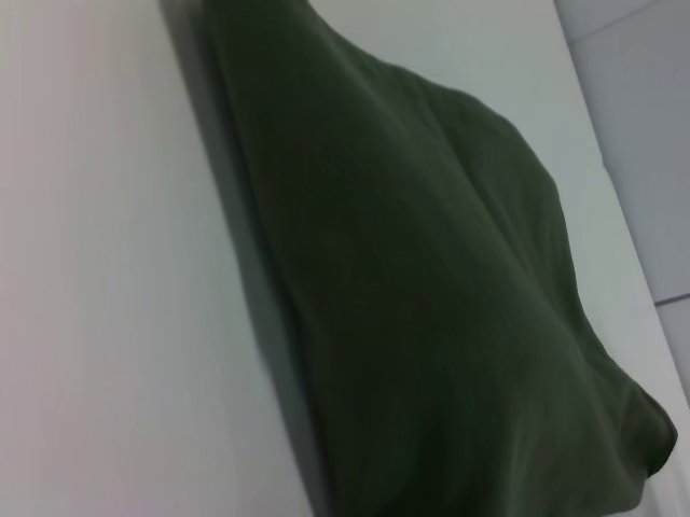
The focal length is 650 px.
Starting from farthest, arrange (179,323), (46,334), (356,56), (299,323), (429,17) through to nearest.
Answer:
(429,17) > (356,56) > (299,323) > (179,323) > (46,334)

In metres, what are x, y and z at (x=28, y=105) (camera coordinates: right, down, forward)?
(-0.070, -0.036, 0.151)

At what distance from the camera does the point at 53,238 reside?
146mm

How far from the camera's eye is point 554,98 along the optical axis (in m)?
0.70

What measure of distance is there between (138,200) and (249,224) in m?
0.04

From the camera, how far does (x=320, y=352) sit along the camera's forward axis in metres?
0.21

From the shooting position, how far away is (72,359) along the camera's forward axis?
0.461 ft

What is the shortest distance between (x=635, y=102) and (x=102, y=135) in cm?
82.1

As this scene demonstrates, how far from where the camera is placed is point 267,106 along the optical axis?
21.7 centimetres

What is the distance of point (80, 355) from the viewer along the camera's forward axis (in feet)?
0.47

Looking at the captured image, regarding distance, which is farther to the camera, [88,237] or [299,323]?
[299,323]

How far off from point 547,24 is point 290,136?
71.3 cm

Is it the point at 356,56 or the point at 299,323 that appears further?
the point at 356,56

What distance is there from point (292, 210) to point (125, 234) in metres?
0.06

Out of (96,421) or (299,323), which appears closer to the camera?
(96,421)

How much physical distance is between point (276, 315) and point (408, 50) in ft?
0.76

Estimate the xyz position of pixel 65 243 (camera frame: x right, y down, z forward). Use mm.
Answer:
(-61, -4, 148)

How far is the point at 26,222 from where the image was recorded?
14.2cm

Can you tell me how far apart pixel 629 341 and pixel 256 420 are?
0.52 m

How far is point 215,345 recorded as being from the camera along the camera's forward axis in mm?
175

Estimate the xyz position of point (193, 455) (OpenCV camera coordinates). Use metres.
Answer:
(-0.035, 0.046, 0.158)

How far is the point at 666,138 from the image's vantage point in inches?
32.03

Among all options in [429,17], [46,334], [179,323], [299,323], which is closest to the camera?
[46,334]
